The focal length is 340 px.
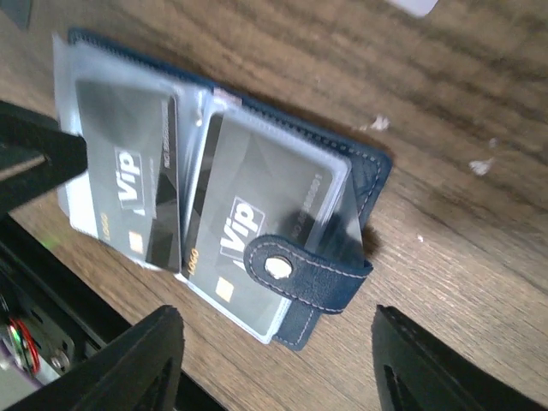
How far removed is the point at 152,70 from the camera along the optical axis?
0.132 meters

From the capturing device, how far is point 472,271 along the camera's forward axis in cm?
11.3

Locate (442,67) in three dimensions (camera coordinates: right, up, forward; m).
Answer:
(0.050, 0.041, 0.097)

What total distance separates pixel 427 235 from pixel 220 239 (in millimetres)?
83

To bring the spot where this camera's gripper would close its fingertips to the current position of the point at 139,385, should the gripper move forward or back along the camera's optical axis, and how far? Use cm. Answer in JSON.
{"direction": "back", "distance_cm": 2.3}

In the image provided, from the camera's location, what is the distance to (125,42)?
5.80 inches

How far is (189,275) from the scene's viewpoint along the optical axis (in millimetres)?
165

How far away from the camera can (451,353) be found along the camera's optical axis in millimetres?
65

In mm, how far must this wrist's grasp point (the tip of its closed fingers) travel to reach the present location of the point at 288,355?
84

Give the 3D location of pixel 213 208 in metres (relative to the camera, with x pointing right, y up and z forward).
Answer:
(-0.025, -0.001, 0.142)

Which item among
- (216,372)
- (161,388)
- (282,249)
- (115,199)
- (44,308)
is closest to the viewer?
(161,388)

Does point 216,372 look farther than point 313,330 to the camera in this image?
Yes

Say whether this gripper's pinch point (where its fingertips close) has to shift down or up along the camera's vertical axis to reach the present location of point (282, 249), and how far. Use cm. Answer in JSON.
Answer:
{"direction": "up", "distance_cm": 1.9}

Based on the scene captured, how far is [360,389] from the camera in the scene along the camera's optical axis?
0.504 ft

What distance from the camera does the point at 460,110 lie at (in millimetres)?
99

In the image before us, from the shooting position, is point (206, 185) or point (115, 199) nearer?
point (206, 185)

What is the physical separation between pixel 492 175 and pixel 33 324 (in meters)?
0.342

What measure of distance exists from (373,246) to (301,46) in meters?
0.076

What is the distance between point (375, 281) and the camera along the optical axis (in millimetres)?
131

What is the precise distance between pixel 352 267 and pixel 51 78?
0.183 meters

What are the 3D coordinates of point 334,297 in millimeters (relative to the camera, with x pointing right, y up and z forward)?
(22, -33, 119)

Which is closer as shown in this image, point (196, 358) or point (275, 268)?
point (275, 268)

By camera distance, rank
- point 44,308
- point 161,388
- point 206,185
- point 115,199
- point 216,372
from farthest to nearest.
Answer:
point 44,308 → point 216,372 → point 115,199 → point 206,185 → point 161,388

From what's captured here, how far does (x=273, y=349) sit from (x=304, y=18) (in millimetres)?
150

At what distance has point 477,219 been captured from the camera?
107mm

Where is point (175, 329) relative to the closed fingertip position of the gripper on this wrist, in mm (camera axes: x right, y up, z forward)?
(-29, -1, 0)
